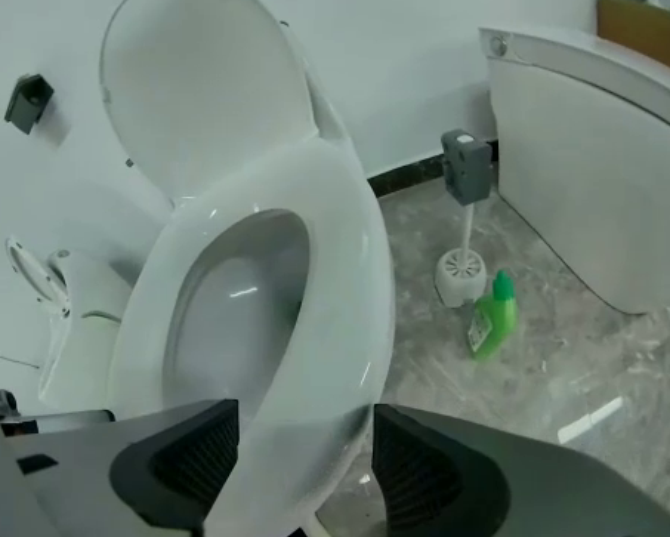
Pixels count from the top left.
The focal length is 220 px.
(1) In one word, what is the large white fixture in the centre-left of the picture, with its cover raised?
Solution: Toilet
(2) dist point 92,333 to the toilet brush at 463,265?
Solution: Roughly 1171 mm
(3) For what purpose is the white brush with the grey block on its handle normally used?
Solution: Scrubbing toilet bowls
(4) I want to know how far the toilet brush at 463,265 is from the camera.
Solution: Roughly 466 mm
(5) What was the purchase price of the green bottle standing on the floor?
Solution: The price of the green bottle cannot be determined from the photo.
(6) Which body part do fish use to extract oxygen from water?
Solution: Their gills
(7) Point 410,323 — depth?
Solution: Roughly 522 mm
